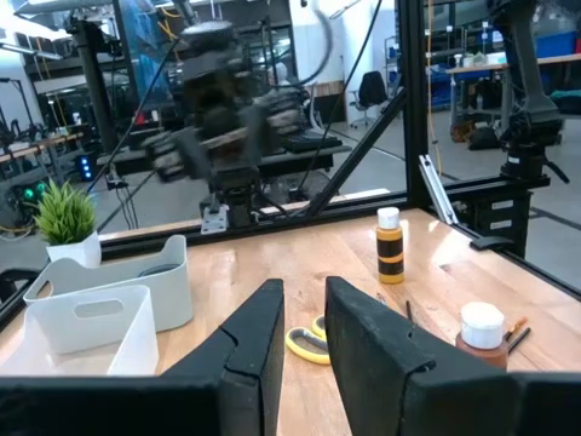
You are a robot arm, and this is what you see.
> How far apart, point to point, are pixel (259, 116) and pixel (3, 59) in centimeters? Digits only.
455.3
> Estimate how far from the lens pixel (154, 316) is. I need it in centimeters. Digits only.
46.7
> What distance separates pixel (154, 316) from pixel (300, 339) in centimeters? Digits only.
18.0
